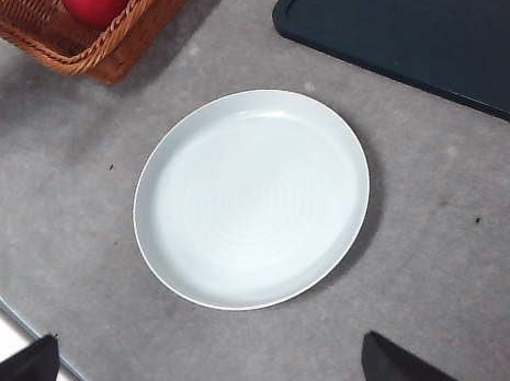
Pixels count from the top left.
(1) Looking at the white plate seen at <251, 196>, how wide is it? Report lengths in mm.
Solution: Approx. 185 millimetres.
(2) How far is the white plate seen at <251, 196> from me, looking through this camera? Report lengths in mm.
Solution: Approx. 392 millimetres.
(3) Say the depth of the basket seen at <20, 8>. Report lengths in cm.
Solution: Approx. 53.4 centimetres.
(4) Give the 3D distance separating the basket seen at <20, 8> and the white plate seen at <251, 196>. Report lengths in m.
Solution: Approx. 0.348 metres.
